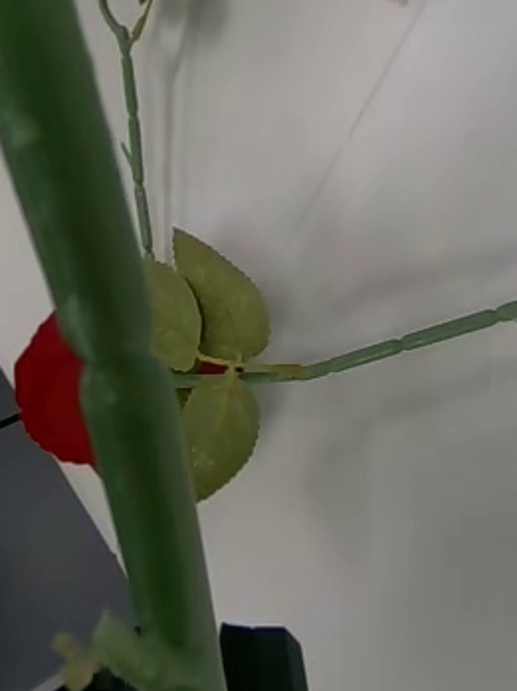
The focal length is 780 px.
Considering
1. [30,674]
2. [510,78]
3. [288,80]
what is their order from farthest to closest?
1. [30,674]
2. [288,80]
3. [510,78]

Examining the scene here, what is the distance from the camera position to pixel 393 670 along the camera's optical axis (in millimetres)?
311

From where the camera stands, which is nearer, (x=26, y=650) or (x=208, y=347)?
(x=208, y=347)

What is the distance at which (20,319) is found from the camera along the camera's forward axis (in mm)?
482

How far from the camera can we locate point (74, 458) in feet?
1.069

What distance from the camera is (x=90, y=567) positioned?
172.3 cm

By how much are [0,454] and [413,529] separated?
1.804m

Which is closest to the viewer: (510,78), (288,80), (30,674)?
(510,78)

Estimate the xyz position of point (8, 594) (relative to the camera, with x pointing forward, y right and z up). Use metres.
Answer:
(1.944, -0.617, -0.614)

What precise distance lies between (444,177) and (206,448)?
5.16 inches

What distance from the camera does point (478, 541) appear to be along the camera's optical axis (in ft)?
0.932

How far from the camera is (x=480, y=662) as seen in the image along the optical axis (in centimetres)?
28.7

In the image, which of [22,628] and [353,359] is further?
[22,628]

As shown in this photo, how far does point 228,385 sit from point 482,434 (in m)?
0.091

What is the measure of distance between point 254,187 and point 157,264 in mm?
66

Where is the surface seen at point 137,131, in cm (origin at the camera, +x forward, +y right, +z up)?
(39.5, -6.3, 11.2)

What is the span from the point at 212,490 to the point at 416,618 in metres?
0.090

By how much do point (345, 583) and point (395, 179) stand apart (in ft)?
0.526

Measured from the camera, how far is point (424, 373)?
29.4cm

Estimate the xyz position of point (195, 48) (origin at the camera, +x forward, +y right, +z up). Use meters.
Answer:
(0.365, -0.030, 0.144)

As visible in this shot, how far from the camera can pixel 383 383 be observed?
0.306m

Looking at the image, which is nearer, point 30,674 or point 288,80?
point 288,80

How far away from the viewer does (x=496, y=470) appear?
0.911 feet
